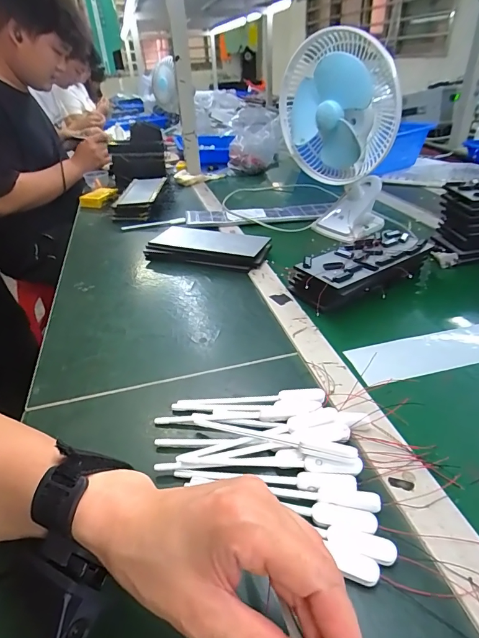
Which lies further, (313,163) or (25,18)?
(25,18)

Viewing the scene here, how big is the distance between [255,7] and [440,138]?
1.668 m

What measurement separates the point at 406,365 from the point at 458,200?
0.321 meters

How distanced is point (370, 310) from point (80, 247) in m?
0.525

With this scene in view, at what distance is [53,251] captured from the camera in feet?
3.942

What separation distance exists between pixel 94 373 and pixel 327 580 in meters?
0.340

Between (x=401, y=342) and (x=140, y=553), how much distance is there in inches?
14.81

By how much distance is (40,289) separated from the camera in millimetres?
1464

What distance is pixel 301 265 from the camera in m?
0.520

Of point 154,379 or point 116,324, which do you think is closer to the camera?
point 154,379

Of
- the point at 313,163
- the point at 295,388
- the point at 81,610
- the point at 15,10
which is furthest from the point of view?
the point at 15,10

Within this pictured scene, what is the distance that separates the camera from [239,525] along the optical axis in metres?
0.164

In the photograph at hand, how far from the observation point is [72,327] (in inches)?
20.19

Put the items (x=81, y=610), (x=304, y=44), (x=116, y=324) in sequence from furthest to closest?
1. (x=304, y=44)
2. (x=116, y=324)
3. (x=81, y=610)

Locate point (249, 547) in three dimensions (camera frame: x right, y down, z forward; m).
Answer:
(0.004, 0.096, 0.161)

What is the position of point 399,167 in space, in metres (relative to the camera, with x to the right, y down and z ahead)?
(0.416, -0.394, 0.999)

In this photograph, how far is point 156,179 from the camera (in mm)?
952

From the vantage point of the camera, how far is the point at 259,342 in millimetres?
465

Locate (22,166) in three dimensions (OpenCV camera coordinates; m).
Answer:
(-0.614, -0.432, 1.077)

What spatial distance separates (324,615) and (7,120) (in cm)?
133.1

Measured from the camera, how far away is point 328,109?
601 millimetres

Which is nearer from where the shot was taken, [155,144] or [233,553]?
[233,553]

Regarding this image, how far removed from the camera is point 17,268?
4.008 ft
